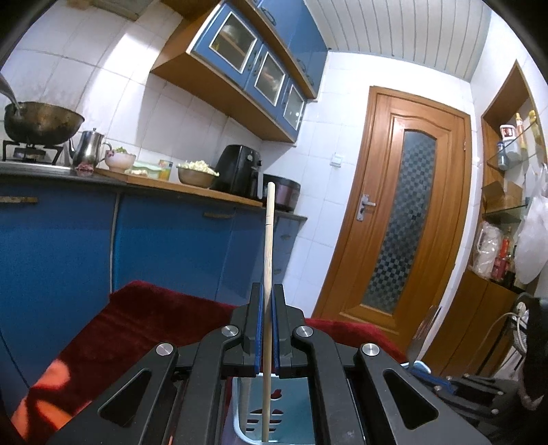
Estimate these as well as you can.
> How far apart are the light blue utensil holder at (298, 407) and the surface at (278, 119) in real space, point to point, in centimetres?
137.5
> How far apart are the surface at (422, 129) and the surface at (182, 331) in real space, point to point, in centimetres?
170.8
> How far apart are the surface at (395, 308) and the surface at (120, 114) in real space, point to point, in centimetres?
192.7
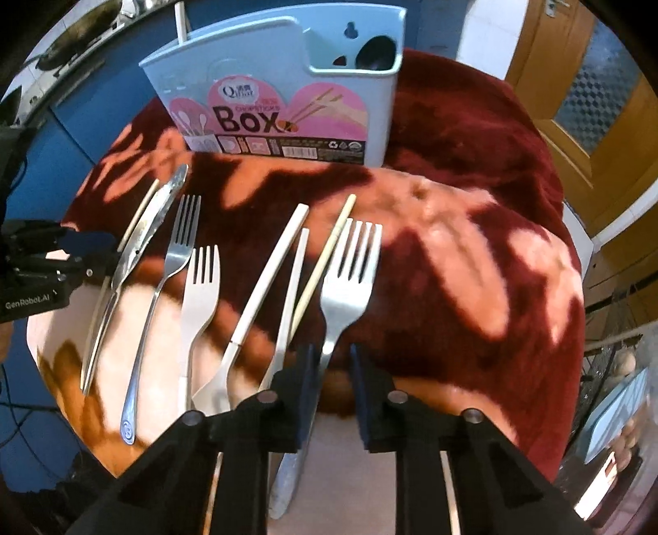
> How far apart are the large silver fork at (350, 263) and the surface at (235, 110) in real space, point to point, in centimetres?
13.2
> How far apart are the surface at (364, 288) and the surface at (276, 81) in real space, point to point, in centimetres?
13.1
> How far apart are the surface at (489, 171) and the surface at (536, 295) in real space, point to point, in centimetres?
11.6
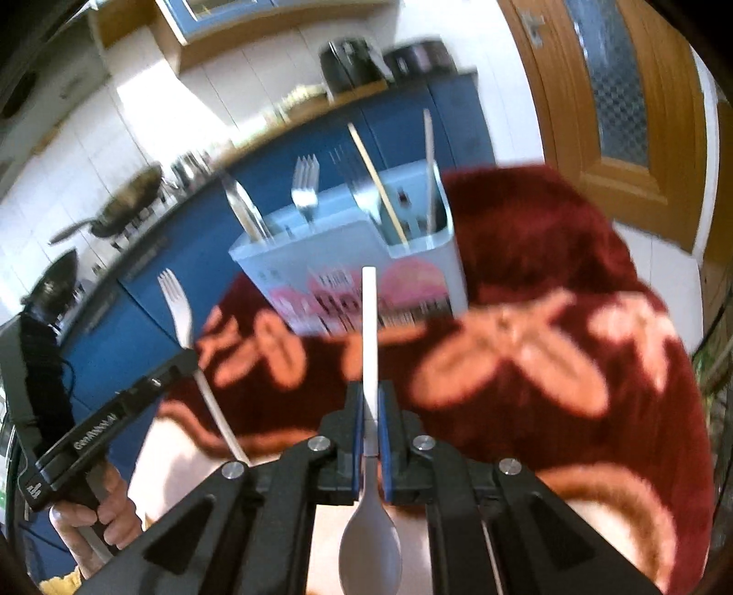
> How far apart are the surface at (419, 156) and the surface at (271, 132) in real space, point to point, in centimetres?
57.9
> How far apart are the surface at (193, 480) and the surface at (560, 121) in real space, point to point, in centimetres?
158.3
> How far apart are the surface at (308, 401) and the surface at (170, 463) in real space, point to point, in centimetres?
20.5
